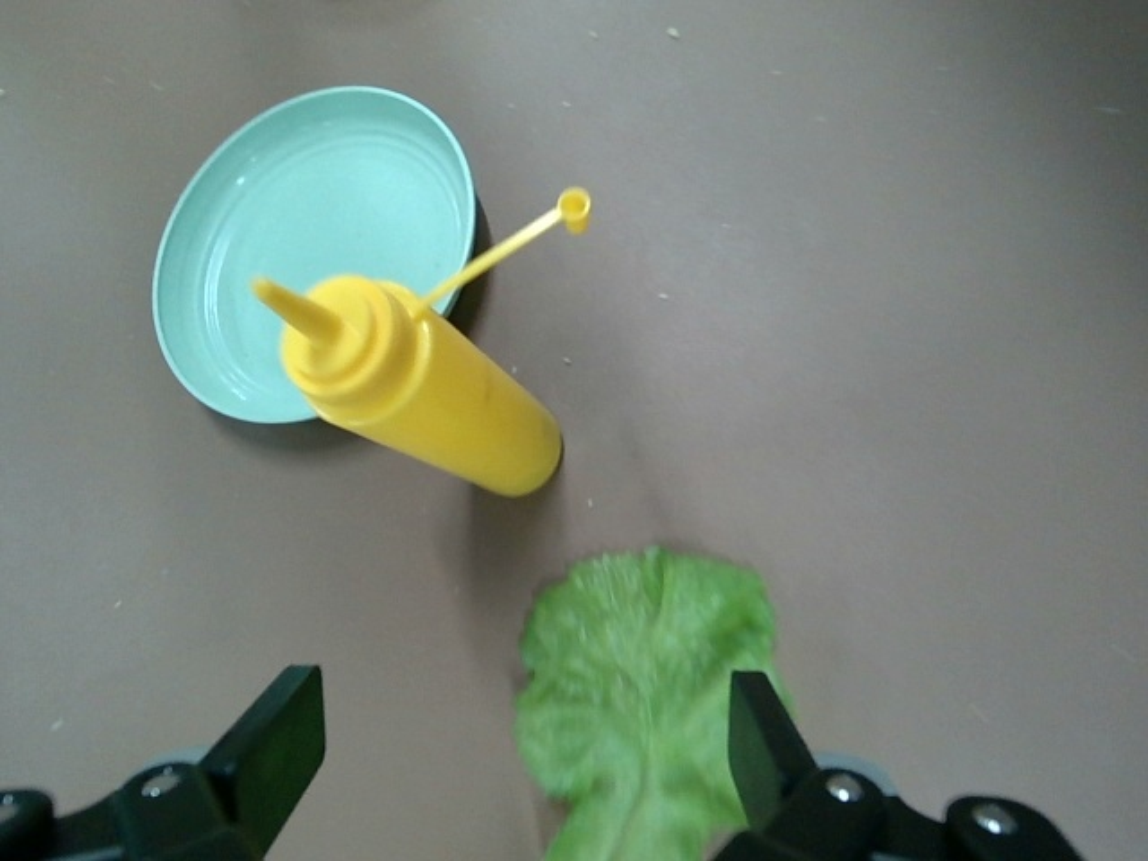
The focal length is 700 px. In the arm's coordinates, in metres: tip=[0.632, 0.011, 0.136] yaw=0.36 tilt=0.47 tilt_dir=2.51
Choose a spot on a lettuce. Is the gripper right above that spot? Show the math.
Lettuce: pixel (635, 644)
Where the gripper would land: (628, 662)
Gap right in the picture ≈ 0.003 m
Gap up in the picture ≈ 0.007 m
Picture right, in the arm's axes = (cos(yaw), sin(yaw)) = (cos(0.36), sin(0.36)) = (0.936, 0.352)
Picture up, in the arm's axes = (-sin(yaw), cos(yaw)) = (-0.352, 0.936)
Move = gap right × picture right + gap up × picture up = 0.003 × (0.936, 0.352) + 0.007 × (-0.352, 0.936) = (0.000, 0.008) m
Target = tip + move = (0.632, 0.011) + (0.000, 0.008) = (0.632, 0.019) m
Distance to move = √(0.000² + 0.008²) = 0.008 m
Lined up (within 0.02 m)? 0.008 < 0.02, so yes
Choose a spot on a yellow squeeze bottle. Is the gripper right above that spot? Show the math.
Yellow squeeze bottle: pixel (381, 366)
Where the gripper would land: (628, 662)
Gap right in the picture ≈ -0.041 m
Gap up in the picture ≈ 0.082 m
Picture right, in the arm's axes = (cos(yaw), sin(yaw)) = (cos(0.36), sin(0.36)) = (0.936, 0.352)
Picture up, in the arm's axes = (-sin(yaw), cos(yaw)) = (-0.352, 0.936)
Move = gap right × picture right + gap up × picture up = -0.041 × (0.936, 0.352) + 0.082 × (-0.352, 0.936) = (-0.067, 0.062) m
Target = tip + move = (0.632, 0.011) + (-0.067, 0.062) = (0.565, 0.073) m
Distance to move = √((-0.067)² + 0.062²) = 0.091 m
Lined up (within 0.02 m)? 0.091 ≥ 0.02, so no
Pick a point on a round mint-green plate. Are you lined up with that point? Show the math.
Round mint-green plate: pixel (341, 180)
Where the gripper would land: (628, 662)
Gap right in the picture ≈ -0.163 m
Gap up in the picture ≈ 0.264 m
Picture right, in the arm's axes = (cos(yaw), sin(yaw)) = (cos(0.36), sin(0.36)) = (0.936, 0.352)
Picture up, in the arm's axes = (-sin(yaw), cos(yaw)) = (-0.352, 0.936)
Move = gap right × picture right + gap up × picture up = -0.163 × (0.936, 0.352) + 0.264 × (-0.352, 0.936) = (-0.245, 0.190) m
Target = tip + move = (0.632, 0.011) + (-0.245, 0.190) = (0.387, 0.201) m
Distance to move = √((-0.245)² + 0.190²) = 0.310 m
Lined up (within 0.02 m)? 0.310 ≥ 0.02, so no
